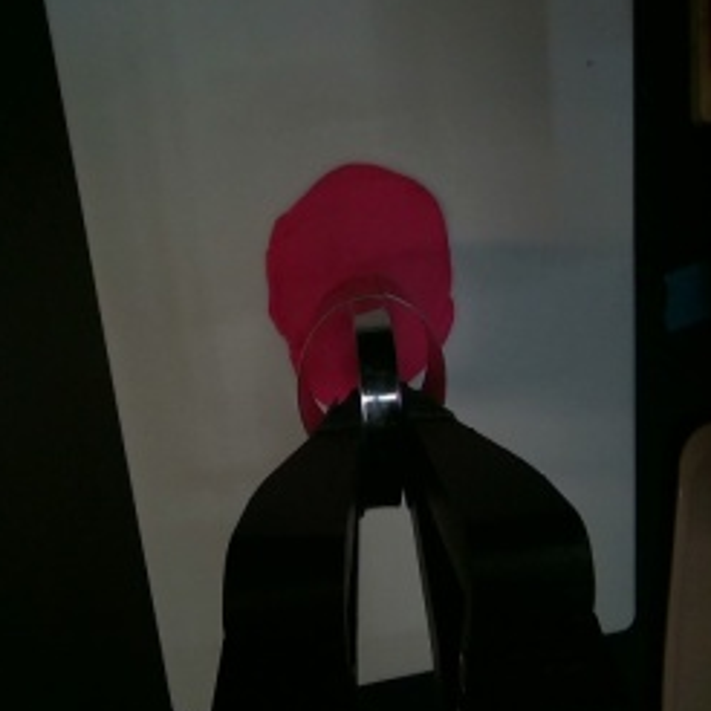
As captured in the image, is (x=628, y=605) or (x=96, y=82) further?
(x=628, y=605)

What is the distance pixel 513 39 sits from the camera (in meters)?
0.23

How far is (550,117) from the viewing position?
238 mm

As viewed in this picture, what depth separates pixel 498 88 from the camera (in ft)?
0.77

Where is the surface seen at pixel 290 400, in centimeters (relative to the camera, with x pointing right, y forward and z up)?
(-3.5, 24.7, -1.8)

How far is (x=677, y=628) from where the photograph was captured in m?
0.29

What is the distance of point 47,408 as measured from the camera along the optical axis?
0.23 metres

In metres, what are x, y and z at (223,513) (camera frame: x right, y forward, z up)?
(-0.074, 0.252, -0.066)

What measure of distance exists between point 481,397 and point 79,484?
0.736 ft

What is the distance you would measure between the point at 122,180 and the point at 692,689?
0.41 m

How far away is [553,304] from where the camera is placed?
0.25 metres

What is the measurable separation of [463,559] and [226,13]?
0.723ft

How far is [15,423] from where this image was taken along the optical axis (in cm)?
23.5

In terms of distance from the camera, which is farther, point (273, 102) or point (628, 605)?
point (628, 605)

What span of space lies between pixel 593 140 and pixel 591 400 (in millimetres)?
109

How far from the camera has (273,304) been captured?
0.24 m

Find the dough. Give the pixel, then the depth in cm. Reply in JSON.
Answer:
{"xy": [362, 264], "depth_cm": 22.6}
